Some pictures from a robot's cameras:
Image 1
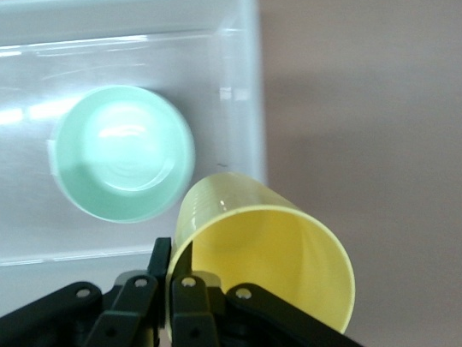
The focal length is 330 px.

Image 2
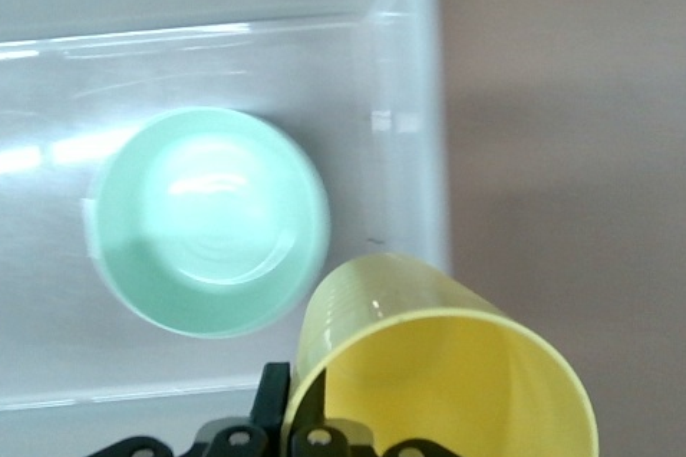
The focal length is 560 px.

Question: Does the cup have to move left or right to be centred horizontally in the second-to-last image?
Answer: right

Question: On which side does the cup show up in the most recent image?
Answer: left

